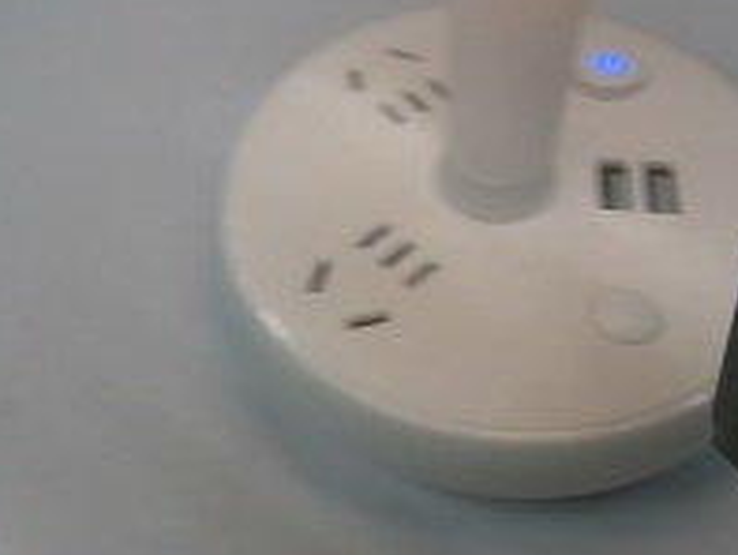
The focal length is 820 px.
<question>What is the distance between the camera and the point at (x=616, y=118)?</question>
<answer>182mm</answer>
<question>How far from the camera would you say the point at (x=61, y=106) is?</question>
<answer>232mm</answer>
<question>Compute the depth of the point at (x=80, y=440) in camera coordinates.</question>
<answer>174mm</answer>
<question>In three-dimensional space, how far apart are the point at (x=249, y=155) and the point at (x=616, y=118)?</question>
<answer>79mm</answer>
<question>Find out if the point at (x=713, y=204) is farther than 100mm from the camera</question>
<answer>yes</answer>
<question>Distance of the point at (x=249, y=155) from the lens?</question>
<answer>179mm</answer>
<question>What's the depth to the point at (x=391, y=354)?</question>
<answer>152mm</answer>
